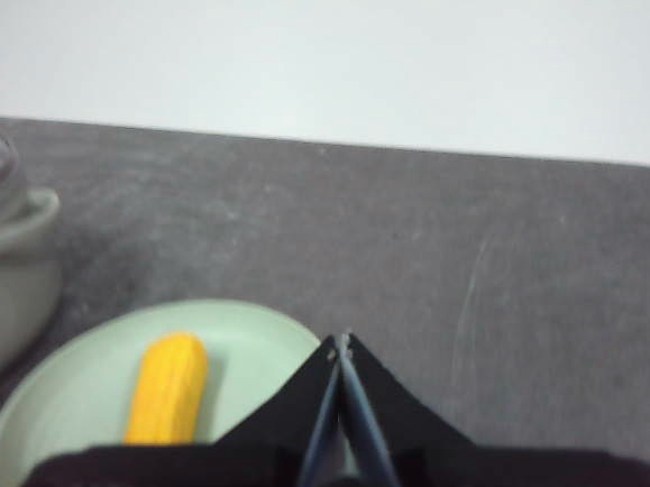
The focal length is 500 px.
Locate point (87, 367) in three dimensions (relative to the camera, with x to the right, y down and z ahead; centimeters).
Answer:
(-16.3, 8.5, 35.4)

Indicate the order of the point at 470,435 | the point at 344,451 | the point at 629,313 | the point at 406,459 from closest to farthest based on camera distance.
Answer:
1. the point at 406,459
2. the point at 344,451
3. the point at 470,435
4. the point at 629,313

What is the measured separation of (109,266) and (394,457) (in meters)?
0.469

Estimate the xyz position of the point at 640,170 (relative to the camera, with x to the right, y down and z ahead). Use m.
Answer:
(0.444, -0.104, 0.704)

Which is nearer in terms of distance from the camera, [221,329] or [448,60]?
[221,329]

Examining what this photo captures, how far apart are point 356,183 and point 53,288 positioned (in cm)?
38.4

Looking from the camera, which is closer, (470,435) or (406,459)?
(406,459)

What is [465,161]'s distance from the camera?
73.2cm

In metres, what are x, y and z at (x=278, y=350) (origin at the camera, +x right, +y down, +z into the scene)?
(-0.034, 0.078, 0.370)

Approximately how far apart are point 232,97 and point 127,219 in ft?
1.046

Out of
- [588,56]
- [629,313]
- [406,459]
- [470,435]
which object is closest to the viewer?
[406,459]

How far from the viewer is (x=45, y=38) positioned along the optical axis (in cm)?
82.5

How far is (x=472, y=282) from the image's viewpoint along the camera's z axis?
465 millimetres

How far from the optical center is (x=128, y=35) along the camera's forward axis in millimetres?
793

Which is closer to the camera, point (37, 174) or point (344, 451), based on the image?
point (344, 451)

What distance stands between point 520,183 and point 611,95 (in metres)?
0.181

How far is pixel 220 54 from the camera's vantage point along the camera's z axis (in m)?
0.778

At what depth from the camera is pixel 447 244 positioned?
525mm

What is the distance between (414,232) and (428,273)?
0.260 ft

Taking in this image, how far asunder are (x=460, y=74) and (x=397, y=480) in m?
0.723

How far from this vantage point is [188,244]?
527 millimetres

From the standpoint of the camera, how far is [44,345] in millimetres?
393

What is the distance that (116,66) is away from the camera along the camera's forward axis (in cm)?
82.4
